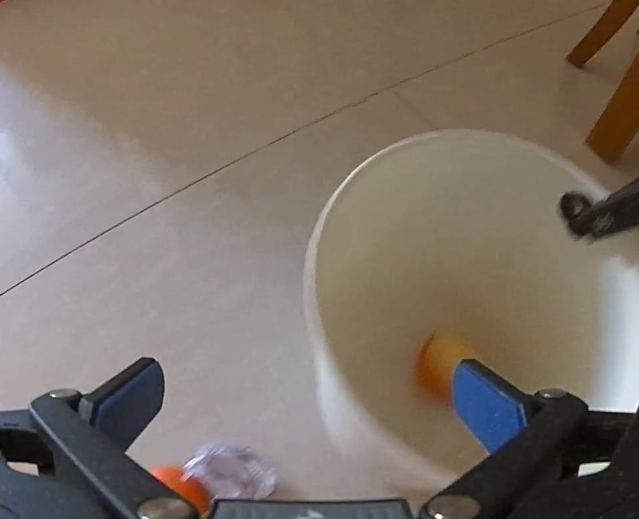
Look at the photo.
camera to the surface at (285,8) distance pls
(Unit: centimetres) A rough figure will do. 79 centimetres
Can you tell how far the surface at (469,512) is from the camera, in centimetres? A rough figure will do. 6 centimetres
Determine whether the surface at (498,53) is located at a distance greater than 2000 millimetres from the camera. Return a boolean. False
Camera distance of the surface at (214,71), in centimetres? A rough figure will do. 70 centimetres
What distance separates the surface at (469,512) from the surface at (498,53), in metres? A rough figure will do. 0.92 metres
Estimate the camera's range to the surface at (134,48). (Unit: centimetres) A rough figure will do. 73 centimetres
